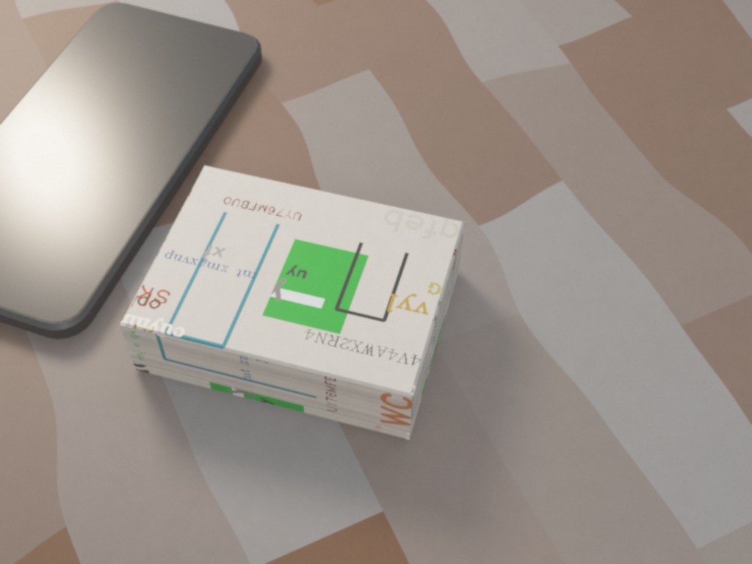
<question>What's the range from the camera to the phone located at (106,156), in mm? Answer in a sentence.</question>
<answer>It's 350 millimeters away.</answer>
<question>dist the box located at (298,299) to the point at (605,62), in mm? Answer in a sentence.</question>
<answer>They're about 180 millimeters apart.</answer>
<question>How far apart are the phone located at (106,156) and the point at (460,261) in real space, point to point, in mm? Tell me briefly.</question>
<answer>approx 131 millimeters</answer>
